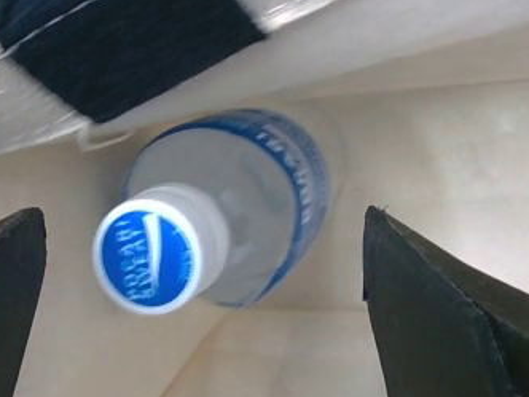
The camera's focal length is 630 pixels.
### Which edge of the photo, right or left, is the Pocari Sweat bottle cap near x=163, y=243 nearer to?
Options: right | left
left

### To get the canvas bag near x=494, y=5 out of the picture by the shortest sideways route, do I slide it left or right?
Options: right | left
right

